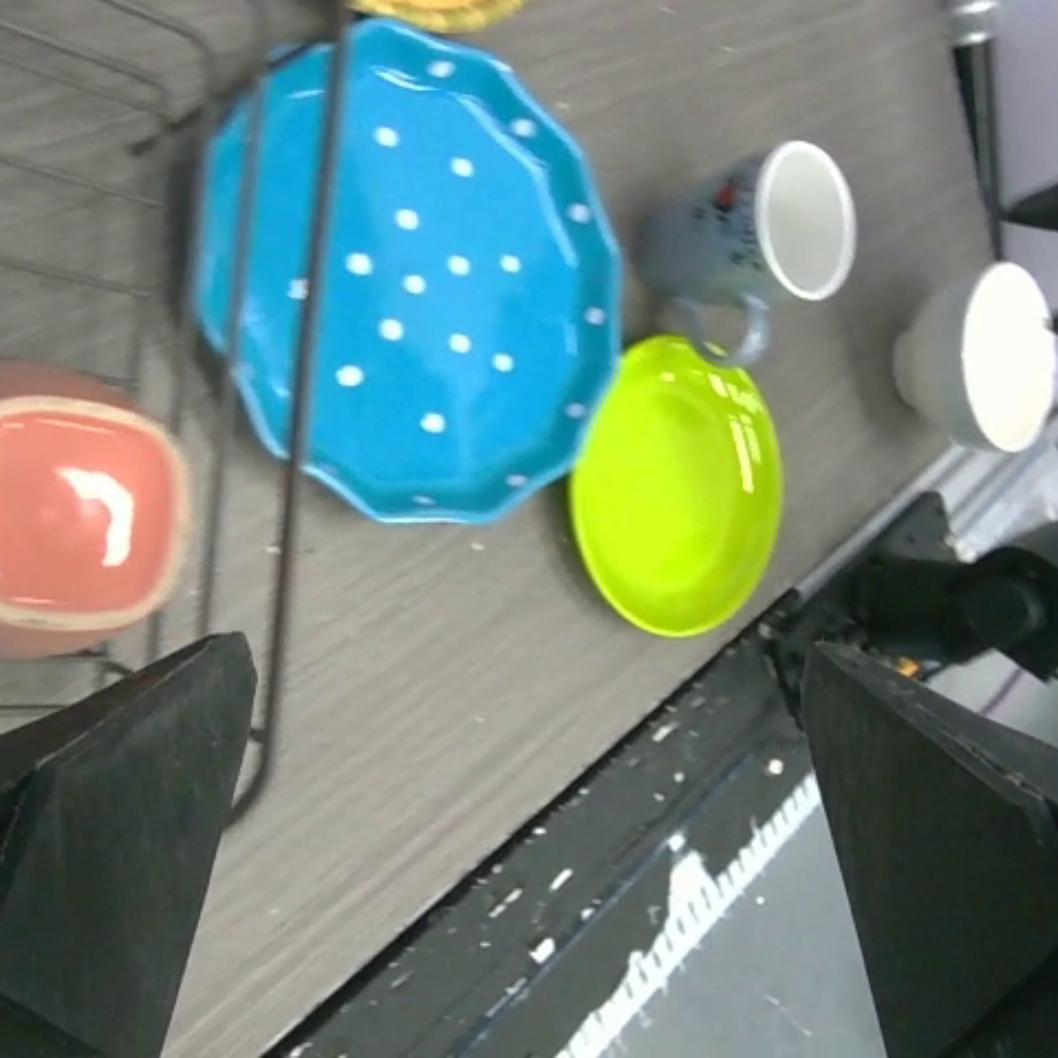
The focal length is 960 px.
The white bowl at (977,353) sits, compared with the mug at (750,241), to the right in the photo.
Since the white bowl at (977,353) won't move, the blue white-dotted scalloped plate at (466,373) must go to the right in the image to meet it.
